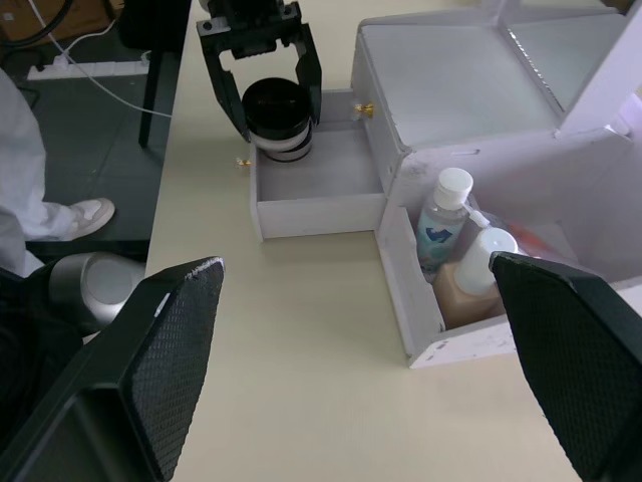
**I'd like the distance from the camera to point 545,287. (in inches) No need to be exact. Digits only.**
3

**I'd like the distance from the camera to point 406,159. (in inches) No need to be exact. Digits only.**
11

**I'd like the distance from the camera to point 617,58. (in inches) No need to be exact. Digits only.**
9

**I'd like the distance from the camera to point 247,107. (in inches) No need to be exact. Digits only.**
13

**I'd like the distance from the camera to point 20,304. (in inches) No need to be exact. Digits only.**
16

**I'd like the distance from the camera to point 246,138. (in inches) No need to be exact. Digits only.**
13

